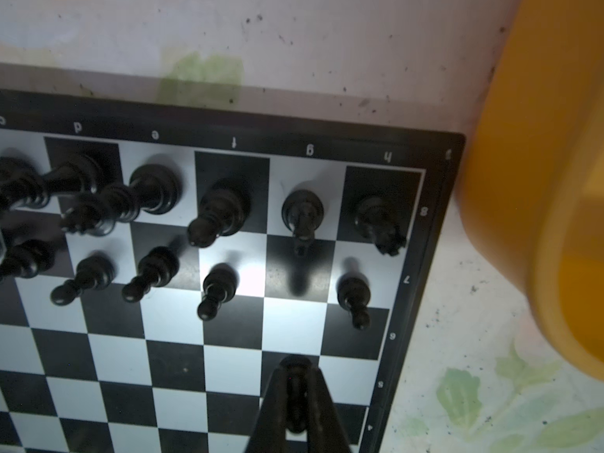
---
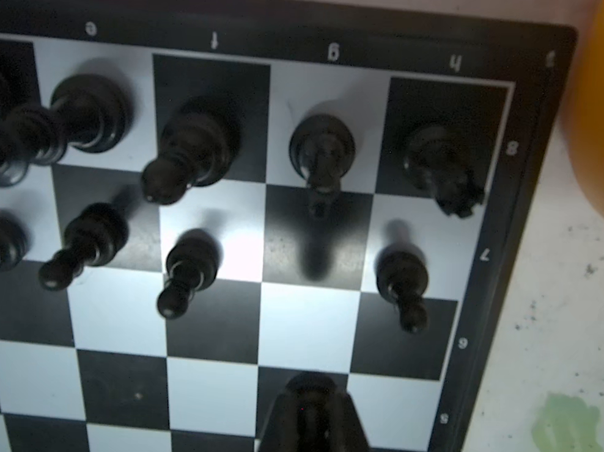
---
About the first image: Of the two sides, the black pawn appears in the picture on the left.
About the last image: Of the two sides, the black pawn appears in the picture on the left.
